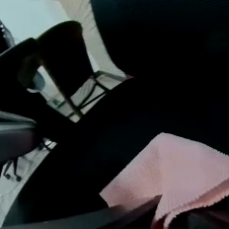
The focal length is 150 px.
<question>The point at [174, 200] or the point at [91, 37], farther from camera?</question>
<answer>The point at [91, 37].</answer>
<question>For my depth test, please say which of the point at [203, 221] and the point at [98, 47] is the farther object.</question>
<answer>The point at [98, 47].</answer>
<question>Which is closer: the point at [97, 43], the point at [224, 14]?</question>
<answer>The point at [224, 14].</answer>
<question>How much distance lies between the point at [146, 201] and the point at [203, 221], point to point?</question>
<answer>Roughly 4.1 centimeters.</answer>
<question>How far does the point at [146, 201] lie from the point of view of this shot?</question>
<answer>Roughly 9.2 centimeters.</answer>
